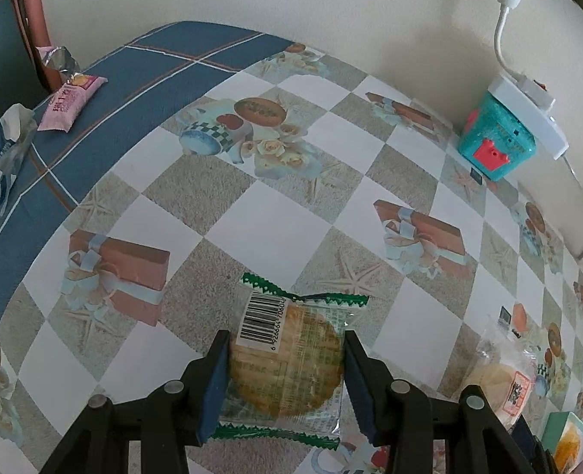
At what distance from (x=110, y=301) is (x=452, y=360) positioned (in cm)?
25.0

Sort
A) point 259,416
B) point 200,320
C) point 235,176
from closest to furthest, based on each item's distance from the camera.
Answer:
point 259,416 < point 200,320 < point 235,176

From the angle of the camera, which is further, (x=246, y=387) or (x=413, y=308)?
(x=413, y=308)

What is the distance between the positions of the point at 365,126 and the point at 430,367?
0.230 meters

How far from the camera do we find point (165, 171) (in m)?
0.191

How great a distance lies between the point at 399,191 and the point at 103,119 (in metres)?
0.309

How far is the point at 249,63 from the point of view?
0.920 feet

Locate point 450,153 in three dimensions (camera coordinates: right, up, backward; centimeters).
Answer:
(19.0, 10.6, -26.7)

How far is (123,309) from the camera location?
14.0 cm

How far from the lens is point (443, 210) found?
22.0 centimetres

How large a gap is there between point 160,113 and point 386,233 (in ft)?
0.779

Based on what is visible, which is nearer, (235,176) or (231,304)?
(231,304)

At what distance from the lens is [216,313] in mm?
151

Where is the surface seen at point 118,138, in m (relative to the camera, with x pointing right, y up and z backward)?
(-0.163, 0.101, -0.202)

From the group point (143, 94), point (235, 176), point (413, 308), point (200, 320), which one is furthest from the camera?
point (143, 94)

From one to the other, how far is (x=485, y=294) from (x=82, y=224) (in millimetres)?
345

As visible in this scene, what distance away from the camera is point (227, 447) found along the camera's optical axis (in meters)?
0.115

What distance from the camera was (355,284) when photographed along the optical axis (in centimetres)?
17.3

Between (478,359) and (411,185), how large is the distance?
0.161 m

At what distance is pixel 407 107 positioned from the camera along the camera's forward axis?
0.292 meters

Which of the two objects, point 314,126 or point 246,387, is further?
point 314,126

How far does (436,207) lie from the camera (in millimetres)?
219

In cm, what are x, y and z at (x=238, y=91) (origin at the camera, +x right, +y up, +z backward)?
(-5.4, 15.6, -24.8)
